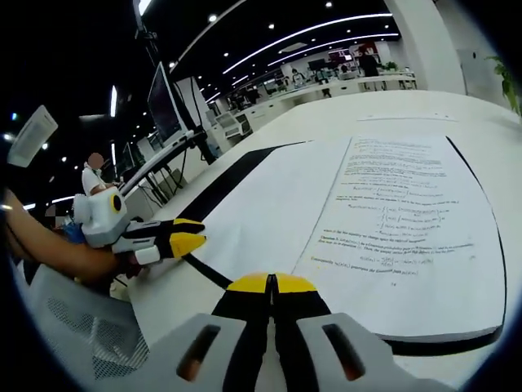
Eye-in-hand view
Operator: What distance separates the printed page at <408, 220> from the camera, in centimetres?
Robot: Roughly 10.5 centimetres.
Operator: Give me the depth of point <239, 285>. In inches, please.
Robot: Roughly 3.4 inches.
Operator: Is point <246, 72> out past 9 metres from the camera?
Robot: no
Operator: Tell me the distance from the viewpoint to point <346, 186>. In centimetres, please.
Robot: It's roughly 17.3 centimetres from the lens.
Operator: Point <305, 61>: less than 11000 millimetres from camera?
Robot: yes
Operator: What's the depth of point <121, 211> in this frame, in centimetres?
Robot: That's 17.8 centimetres.
